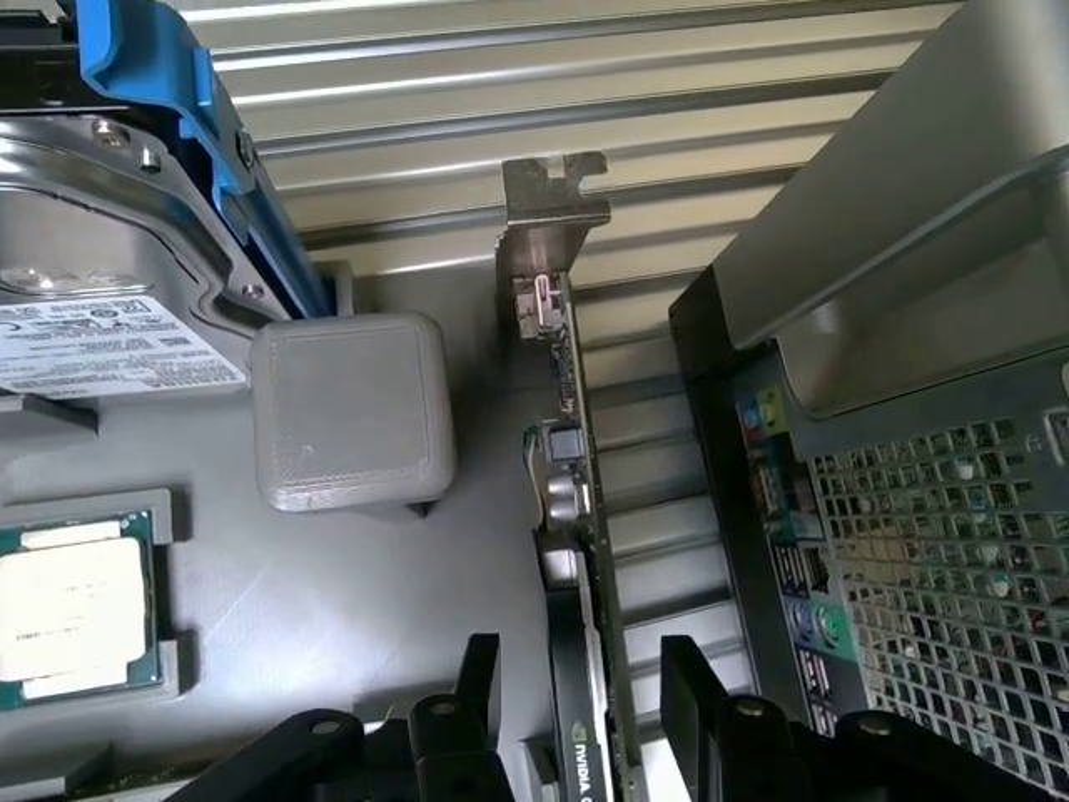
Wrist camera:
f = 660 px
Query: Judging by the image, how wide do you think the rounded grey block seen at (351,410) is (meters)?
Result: I'd put it at 0.028 m.
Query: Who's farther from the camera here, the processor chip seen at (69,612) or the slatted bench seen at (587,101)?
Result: the slatted bench
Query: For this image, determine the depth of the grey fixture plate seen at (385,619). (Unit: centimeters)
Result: The camera is 22.2 cm from the grey fixture plate seen at (385,619).
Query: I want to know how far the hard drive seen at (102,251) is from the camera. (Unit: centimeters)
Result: Roughly 11.7 cm.
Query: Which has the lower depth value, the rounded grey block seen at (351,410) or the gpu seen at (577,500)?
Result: Pretty sure it's the rounded grey block.
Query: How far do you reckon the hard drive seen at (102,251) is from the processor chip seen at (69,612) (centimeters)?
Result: Best guess: 13.6 cm.
